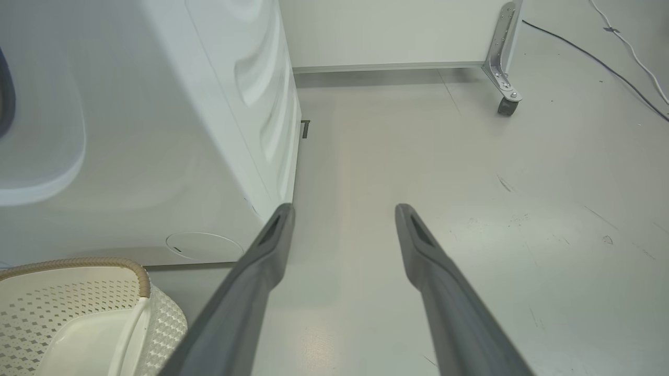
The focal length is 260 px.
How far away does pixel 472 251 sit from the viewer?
1.537ft

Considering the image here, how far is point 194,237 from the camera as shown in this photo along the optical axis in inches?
14.73

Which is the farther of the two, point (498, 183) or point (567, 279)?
point (498, 183)

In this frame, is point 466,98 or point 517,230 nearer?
point 517,230

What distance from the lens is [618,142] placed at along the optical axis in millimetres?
623

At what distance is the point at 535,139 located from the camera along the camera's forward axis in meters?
0.653

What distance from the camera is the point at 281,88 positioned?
50.6 cm

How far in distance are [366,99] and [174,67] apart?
0.705 metres

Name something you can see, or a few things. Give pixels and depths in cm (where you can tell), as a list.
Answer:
- dark cable [588, 54]
- metal bracket [501, 47]: 74.5 cm
- caster wheel [507, 105]: 69.7 cm

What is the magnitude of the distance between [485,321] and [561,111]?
3.101 ft

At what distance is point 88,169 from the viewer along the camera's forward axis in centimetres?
25.4

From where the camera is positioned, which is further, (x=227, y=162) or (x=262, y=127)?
(x=262, y=127)

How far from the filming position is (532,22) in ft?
3.774

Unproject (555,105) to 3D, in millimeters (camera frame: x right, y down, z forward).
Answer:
(660, -250, 739)

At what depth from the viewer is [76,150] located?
0.249 m

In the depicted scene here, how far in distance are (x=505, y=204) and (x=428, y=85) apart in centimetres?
50.0

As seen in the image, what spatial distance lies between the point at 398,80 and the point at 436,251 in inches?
36.29

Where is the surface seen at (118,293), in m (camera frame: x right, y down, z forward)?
(-0.324, 0.156, 0.371)
